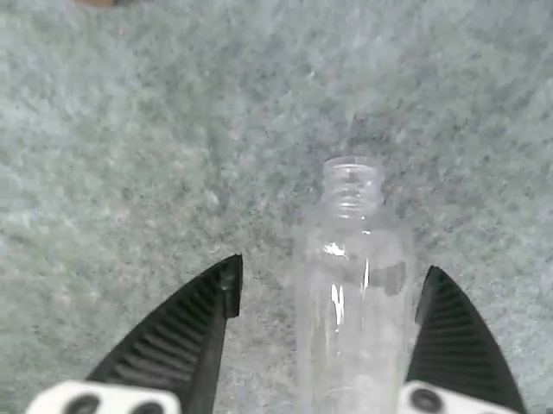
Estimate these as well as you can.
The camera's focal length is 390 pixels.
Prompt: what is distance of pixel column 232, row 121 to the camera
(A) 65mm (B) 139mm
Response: B

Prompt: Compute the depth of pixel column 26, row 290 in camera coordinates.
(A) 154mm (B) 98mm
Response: A

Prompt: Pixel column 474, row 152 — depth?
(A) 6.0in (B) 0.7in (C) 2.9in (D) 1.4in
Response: A

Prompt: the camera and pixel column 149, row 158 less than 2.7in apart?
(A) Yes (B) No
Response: B

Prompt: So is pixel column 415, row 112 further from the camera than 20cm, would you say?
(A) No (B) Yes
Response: A

